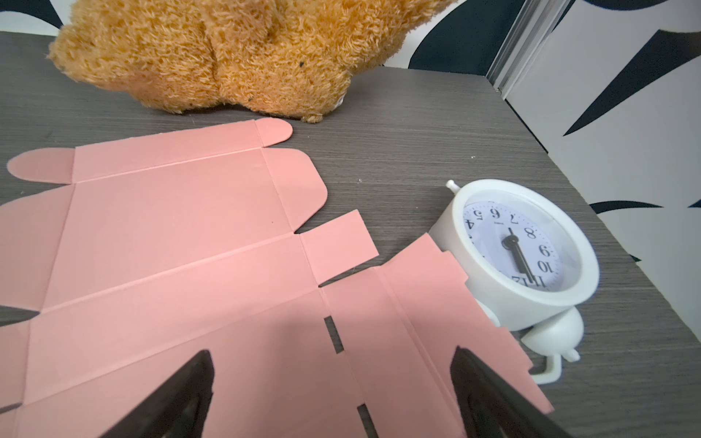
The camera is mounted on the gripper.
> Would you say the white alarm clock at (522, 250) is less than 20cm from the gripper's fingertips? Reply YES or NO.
YES
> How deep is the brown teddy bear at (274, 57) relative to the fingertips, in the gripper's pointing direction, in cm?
Around 15.8cm
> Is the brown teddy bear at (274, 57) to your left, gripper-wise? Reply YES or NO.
YES
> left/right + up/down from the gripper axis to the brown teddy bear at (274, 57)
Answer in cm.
Left 4.3cm and up 10.8cm
